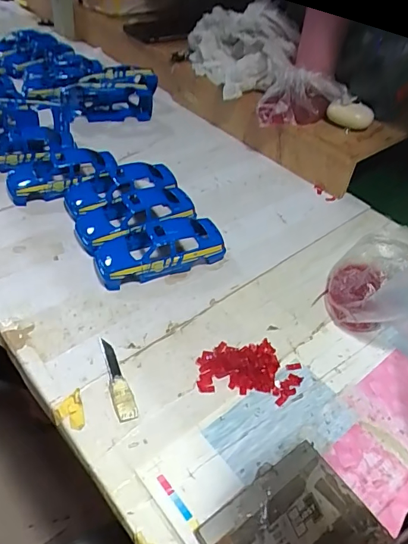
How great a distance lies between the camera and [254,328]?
0.402m

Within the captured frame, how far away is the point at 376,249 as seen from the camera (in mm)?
422

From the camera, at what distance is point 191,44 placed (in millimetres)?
661

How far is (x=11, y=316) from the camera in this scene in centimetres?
40.1

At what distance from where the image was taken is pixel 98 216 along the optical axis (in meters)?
0.491

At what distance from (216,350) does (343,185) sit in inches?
11.32

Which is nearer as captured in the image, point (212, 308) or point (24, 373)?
point (24, 373)

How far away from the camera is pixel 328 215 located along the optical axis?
0.528 metres

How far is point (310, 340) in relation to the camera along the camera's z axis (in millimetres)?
396

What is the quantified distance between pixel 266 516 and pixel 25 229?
0.369 m

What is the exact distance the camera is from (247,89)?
609 millimetres

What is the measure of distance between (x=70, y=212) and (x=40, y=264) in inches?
3.21

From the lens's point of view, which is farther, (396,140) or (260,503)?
(396,140)

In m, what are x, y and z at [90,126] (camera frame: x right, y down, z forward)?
(-0.167, -0.213, 0.647)

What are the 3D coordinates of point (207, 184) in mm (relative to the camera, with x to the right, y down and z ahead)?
(4, -110, 557)

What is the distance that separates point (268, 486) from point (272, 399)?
0.071m

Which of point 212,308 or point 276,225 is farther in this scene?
point 276,225

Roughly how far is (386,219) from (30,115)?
46.9 cm

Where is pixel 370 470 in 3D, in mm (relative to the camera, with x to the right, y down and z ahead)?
(120, 143, 318)

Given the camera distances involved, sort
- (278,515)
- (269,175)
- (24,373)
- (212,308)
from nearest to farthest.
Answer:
1. (278,515)
2. (24,373)
3. (212,308)
4. (269,175)

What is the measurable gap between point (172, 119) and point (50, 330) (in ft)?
1.294

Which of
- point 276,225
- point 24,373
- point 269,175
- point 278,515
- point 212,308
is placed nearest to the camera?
point 278,515

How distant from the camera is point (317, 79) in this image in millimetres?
544
